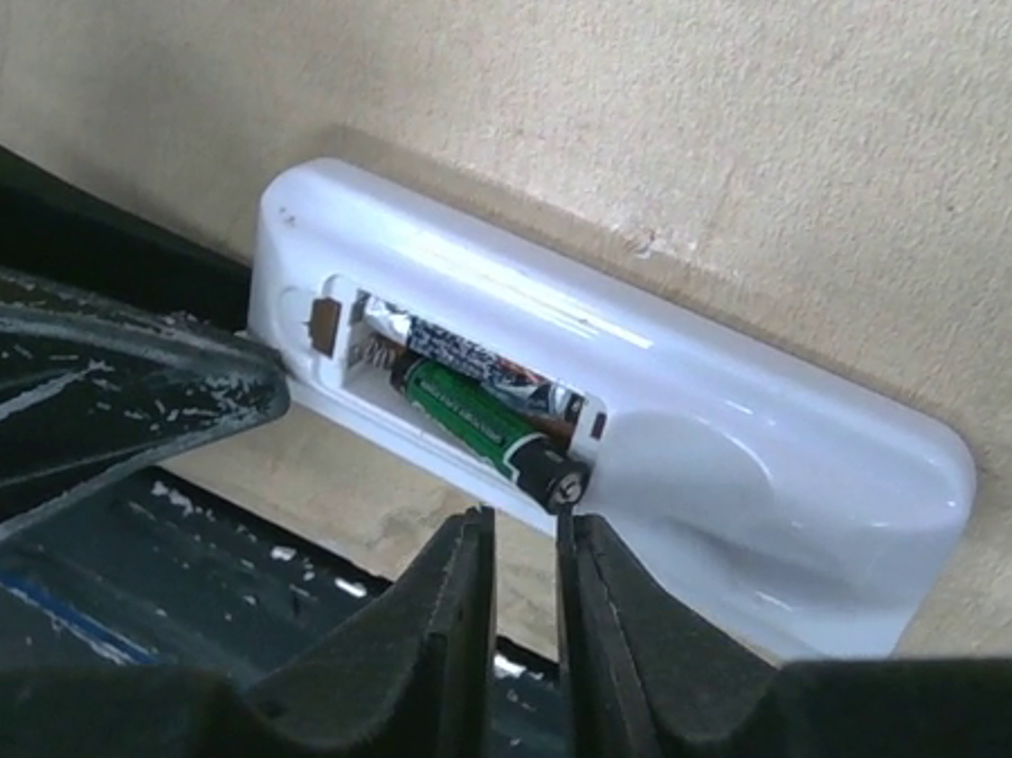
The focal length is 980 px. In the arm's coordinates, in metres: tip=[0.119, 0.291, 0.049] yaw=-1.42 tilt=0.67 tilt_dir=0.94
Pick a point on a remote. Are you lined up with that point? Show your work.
Remote: pixel (763, 453)
Where the gripper would land if lowered vertically: (584, 474)
Gap right in the image ≈ 0.030 m
Gap up in the image ≈ 0.011 m
Image right, in the arm's axes = (cos(yaw), sin(yaw)) = (cos(-1.42), sin(-1.42)) = (0.150, -0.989)
Image up, in the arm's axes = (-sin(yaw), cos(yaw)) = (0.989, 0.150)
Move = gap right · image right + gap up · image up = 0.030 · (0.150, -0.989) + 0.011 · (0.989, 0.150) = (0.015, -0.028) m
Goal = tip + move = (0.119, 0.291) + (0.015, -0.028) = (0.134, 0.263) m
Length of the move = √(0.015² + (-0.028)²) = 0.032 m
Lined up (within 0.02 m)? 0.032 ≥ 0.02, so no
